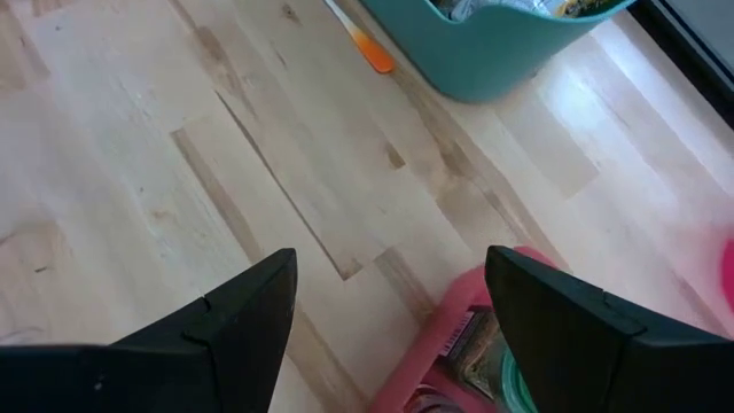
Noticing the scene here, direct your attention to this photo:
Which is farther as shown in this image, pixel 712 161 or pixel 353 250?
pixel 712 161

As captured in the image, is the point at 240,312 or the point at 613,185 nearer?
the point at 240,312

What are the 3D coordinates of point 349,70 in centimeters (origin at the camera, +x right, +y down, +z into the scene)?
(-1.3, -10.5, 29.2)

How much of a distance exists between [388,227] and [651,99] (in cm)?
26.8

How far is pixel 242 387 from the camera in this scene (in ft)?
0.23

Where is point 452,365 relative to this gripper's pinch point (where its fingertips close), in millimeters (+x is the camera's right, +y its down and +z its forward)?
(33, 62, 76)

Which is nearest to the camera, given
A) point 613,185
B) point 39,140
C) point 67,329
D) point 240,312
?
point 240,312

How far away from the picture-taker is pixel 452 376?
0.19 meters

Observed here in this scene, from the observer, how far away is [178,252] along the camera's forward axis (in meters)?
0.24

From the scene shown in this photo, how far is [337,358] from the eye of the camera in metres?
0.24

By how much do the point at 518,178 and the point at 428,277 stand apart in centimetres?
10.7

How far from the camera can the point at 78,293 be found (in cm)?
23.0

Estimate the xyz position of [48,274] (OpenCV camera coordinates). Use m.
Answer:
(-0.197, 0.044, 0.230)

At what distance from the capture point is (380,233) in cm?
26.5

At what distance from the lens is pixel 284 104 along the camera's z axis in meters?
0.28

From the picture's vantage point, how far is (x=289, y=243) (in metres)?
0.25

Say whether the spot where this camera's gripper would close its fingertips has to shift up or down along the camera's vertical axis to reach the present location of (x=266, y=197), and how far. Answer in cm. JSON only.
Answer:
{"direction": "up", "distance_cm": 2.3}

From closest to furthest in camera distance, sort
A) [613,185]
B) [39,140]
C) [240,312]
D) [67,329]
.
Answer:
[240,312], [67,329], [39,140], [613,185]

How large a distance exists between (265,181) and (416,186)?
10.9 cm

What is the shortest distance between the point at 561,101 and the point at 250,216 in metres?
0.27

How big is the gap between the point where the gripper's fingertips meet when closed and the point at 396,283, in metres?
0.15

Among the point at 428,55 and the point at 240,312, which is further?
the point at 428,55

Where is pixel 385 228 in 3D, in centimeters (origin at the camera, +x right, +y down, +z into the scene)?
(1.4, 1.7, 26.6)

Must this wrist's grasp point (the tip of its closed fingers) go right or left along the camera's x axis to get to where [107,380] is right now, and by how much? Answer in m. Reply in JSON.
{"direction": "left", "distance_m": 0.038}

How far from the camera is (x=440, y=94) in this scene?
0.30 meters

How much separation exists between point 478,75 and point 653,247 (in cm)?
19.6

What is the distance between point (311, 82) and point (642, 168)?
0.28 metres
